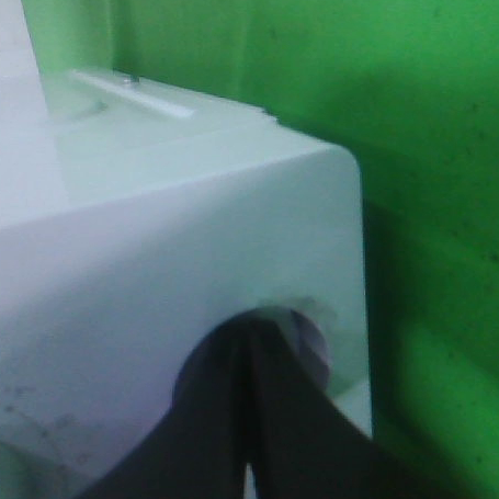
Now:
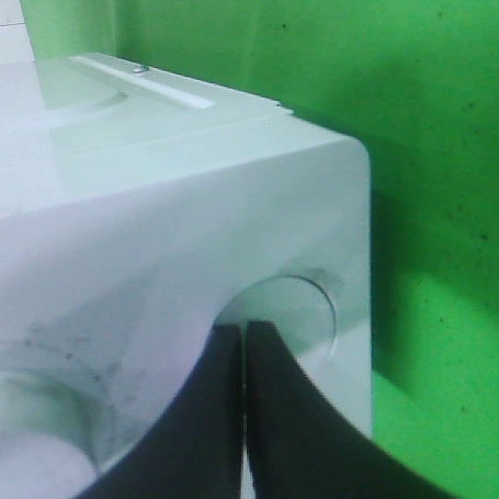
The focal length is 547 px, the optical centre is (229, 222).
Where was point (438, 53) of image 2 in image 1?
[434, 49]
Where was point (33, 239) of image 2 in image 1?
out of view
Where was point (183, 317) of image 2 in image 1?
[146, 359]
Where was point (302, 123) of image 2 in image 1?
[285, 130]
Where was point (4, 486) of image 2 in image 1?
out of view
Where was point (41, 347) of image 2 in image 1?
out of view
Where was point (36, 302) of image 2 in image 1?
out of view
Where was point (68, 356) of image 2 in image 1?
[8, 409]
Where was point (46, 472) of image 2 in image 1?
out of view
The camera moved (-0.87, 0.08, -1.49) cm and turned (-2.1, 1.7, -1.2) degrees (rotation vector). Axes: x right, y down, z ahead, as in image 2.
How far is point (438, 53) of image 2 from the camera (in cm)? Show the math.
Match in image 1: (434, 49)
Lens distortion: small
With the camera's turn undone = (434, 49) rotated by (2.1, -1.7, 1.2) degrees = (422, 33)
Disparity in y = 33 - 53 = -20 px
Pixels from centre = 33 - 222 = -189 px
Depth = (focal length · move down - pixels from centre · move ahead) / disparity = (547 · 0.08 - (-189) · (-1.49)) / (-20) = (43.76 - 281.61) / (-20) = -237.85 / (-20) = 11.9 cm
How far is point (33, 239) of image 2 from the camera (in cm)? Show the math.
Match in image 1: out of view, so can't triangulate
Depth ≈ 9.5 cm
